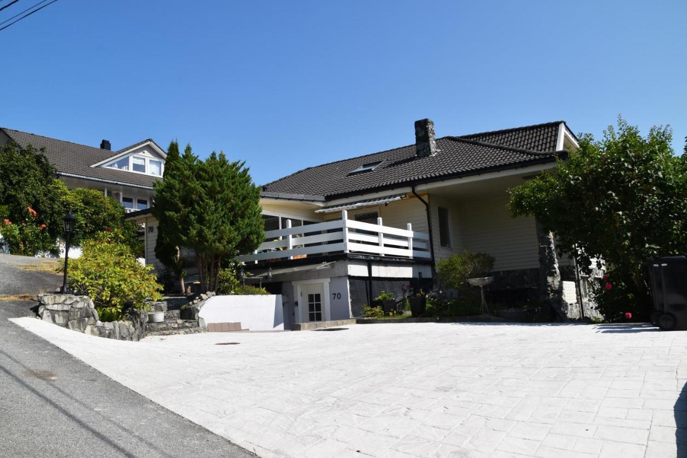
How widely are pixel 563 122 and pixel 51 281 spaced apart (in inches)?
731

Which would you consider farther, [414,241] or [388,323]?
[414,241]

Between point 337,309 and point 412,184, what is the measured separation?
610cm

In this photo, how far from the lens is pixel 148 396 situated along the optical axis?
4.96m

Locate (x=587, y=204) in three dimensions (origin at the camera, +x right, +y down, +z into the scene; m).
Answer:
(5.76, -0.59, 11.47)

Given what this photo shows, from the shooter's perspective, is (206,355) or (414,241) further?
(414,241)

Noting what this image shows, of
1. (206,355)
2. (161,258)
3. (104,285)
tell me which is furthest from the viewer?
(161,258)

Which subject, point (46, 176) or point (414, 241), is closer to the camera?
point (414, 241)

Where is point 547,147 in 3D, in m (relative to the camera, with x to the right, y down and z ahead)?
(7.67, -3.03, 18.26)

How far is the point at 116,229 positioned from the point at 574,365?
19.8 metres

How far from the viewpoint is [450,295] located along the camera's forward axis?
1688 cm

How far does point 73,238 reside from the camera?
71.8 feet

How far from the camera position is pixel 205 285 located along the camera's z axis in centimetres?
1382

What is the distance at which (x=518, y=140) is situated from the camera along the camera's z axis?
65.9ft

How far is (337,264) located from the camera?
14886mm

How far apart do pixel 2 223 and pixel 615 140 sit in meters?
21.2

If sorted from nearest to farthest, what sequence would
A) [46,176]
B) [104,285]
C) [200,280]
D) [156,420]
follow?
[156,420] → [104,285] → [200,280] → [46,176]

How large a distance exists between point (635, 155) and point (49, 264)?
633 inches

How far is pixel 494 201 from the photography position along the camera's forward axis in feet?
66.6

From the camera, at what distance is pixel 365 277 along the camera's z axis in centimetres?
1554

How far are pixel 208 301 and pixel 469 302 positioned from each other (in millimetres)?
7462

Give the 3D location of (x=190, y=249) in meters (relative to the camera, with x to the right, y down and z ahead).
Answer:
(-4.18, 0.55, 13.27)

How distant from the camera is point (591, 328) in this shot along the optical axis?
32.7 ft
